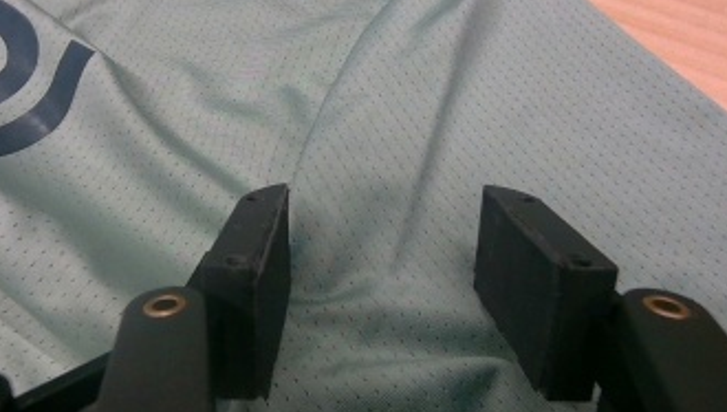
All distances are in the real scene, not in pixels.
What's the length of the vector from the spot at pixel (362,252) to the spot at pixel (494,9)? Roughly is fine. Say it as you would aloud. Nine centimetres
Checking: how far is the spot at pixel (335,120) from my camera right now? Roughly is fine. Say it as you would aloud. Twelve centimetres
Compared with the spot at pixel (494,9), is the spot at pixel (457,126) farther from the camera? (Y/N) N
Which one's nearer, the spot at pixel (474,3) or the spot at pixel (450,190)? The spot at pixel (450,190)
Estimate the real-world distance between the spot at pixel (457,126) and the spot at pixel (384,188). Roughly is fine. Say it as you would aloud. Three centimetres
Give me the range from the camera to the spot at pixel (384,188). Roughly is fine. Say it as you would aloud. Eleven centimetres
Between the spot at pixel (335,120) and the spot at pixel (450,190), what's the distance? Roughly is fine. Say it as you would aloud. Three centimetres
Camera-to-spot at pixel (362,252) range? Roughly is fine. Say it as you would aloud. Eleven centimetres
